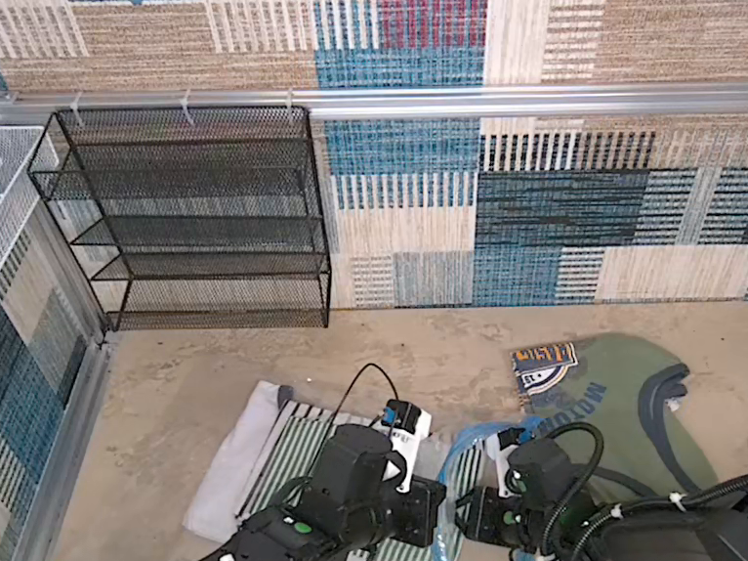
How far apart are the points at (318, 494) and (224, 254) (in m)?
0.627
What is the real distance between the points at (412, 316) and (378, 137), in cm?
31.6
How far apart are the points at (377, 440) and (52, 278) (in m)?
0.720
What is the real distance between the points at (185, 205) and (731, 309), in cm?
90.0
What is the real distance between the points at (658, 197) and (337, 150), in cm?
48.5
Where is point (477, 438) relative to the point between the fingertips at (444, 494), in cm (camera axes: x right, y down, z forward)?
4.0, -6.3, 2.9
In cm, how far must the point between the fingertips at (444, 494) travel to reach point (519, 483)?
10.3
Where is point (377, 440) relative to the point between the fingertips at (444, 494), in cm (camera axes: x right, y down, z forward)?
-6.8, -7.5, -16.3
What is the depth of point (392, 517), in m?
0.746
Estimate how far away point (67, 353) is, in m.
1.192
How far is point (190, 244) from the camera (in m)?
1.160
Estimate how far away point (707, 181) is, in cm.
109.8
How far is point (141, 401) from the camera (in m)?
1.131
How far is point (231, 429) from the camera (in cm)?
107.1
